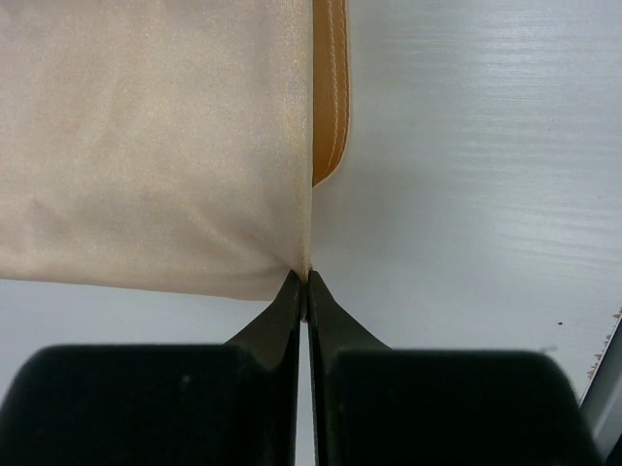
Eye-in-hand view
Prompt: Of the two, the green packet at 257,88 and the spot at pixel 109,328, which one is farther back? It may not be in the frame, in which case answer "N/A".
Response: N/A

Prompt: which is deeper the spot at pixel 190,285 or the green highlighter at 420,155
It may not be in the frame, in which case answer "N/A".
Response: N/A

Prompt: Find the napkin. Give the pixel, then the depth in cm. It may not be in the frame, in which case answer "N/A".
Response: 146,146, 18cm

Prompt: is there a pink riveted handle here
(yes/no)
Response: no

